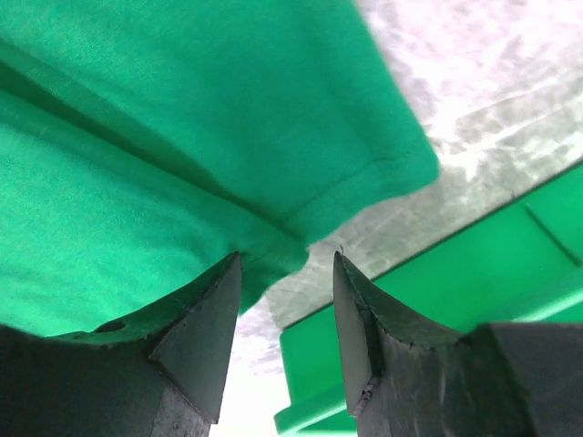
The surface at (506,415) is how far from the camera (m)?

approx. 0.031 m

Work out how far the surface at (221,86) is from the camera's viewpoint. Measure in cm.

approx. 10.6 cm

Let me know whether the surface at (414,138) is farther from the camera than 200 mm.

no

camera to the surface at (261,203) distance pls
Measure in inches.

approx. 5.7 in

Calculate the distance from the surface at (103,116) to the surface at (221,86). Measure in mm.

approx. 36 mm

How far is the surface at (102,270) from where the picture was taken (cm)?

approx. 14.6 cm

